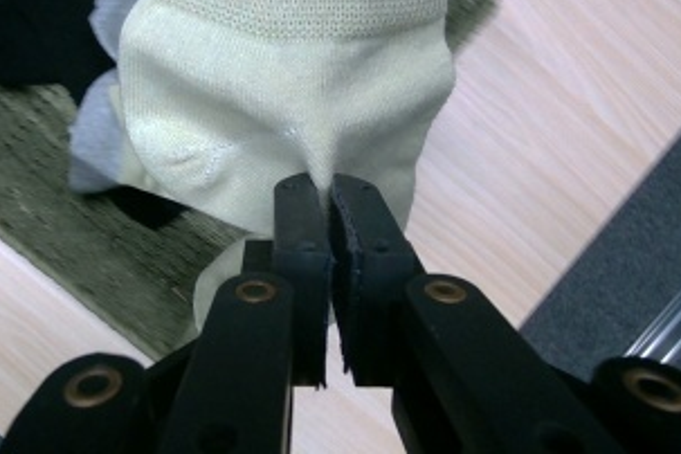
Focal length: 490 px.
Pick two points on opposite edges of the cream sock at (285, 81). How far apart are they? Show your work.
Physical span: about 8.4 cm
Endpoints: (122, 79), (450, 85)
Span in the image = sqrt((450 - 122)^2 + (85 - 79)^2) = 328 px
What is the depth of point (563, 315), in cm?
102.8
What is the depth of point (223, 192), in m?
0.14
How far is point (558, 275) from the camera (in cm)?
37.4
